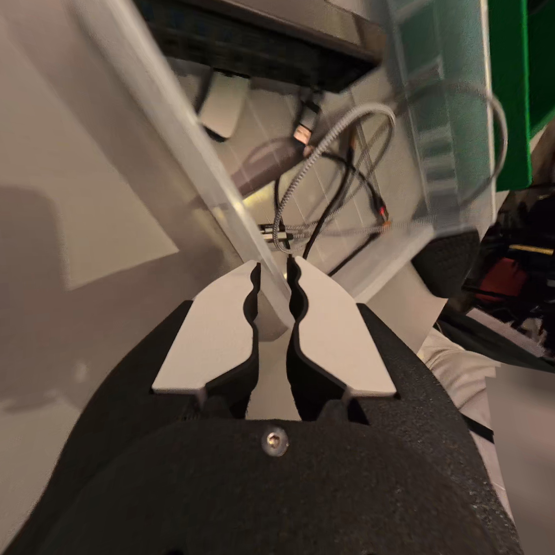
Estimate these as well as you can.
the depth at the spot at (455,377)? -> Approx. 39.6 centimeters
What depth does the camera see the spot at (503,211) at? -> Approx. 186.9 centimeters
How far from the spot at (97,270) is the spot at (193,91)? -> Approx. 14.2 centimeters
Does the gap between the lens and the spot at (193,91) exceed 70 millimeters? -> Yes
